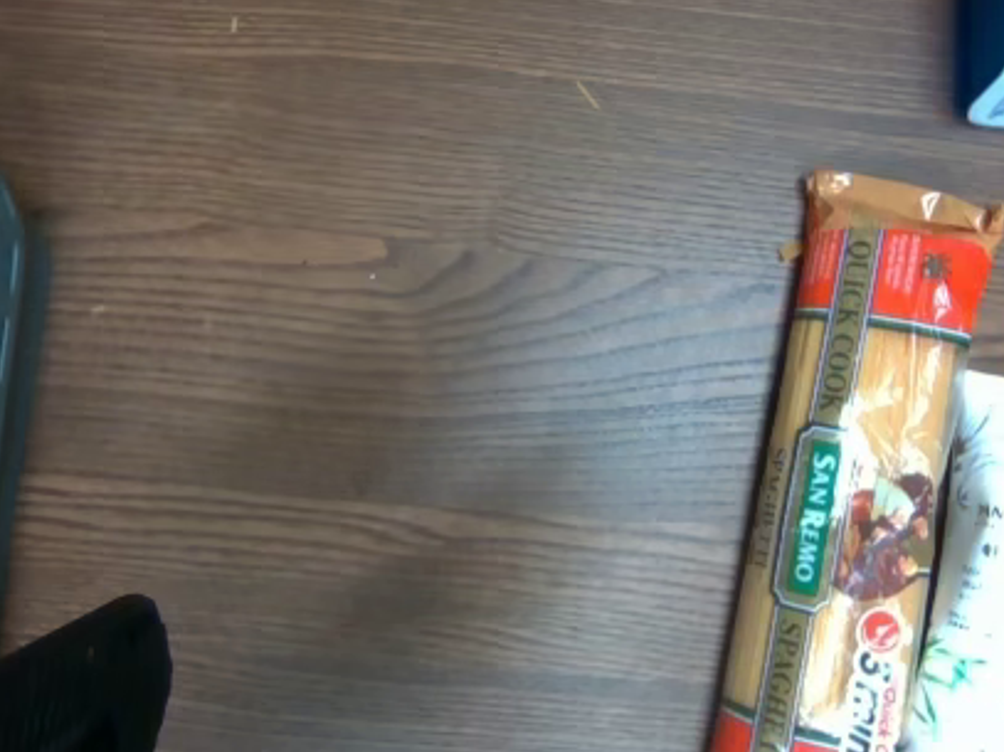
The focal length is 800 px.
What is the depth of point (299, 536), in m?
0.369
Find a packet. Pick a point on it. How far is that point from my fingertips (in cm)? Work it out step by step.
Where the fingertips would meet: pixel (574, 643), depth ~ 9.5 cm
Packet: pixel (899, 260), depth ~ 35.9 cm
Forward = object depth - fingertip depth = 35.9 - 9.5 = 26.4 cm
Right of the fingertips ~ 14.3 cm
Down from the fingertips ~ -7.9 cm
Straight-line distance = sqrt(forward**2 + right**2 + down**2) = sqrt(26.4**2 + 14.3**2 + (-7.9)**2) = 31.0 cm
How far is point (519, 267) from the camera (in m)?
0.387
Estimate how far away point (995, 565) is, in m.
0.345
